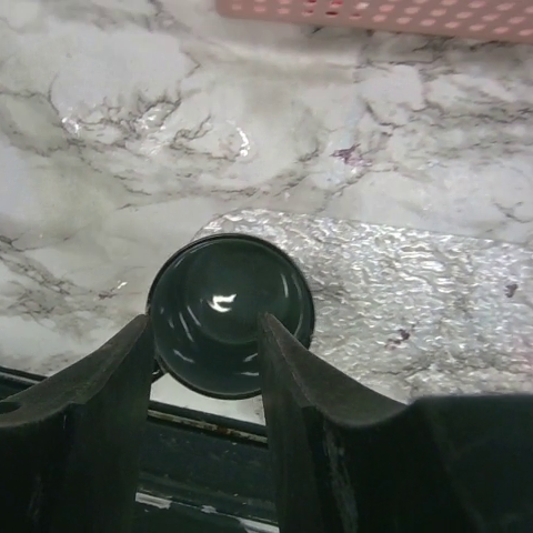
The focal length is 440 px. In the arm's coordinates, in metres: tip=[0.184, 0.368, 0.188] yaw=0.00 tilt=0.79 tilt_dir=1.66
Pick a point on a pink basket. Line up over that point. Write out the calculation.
Pink basket: at (519, 21)
Where the gripper would land: (238, 275)
Offset right in the picture ~ 0.168 m
Offset up in the picture ~ 0.150 m
Picture right, in the arm's axes = (cos(yaw), sin(yaw)) = (cos(0.00), sin(0.00)) = (1.000, 0.000)
Picture up, in the arm's axes = (-sin(yaw), cos(yaw)) = (0.000, 1.000)
Move = offset right * picture right + offset up * picture up = 0.168 * (1.000, 0.000) + 0.150 * (0.000, 1.000) = (0.168, 0.150) m
Target = tip + move = (0.184, 0.368) + (0.168, 0.150) = (0.352, 0.518) m
Distance to move = sqrt(0.168**2 + 0.150**2) = 0.225 m
Lined up before moving (within 0.02 m)? 0.225 >= 0.02, so no
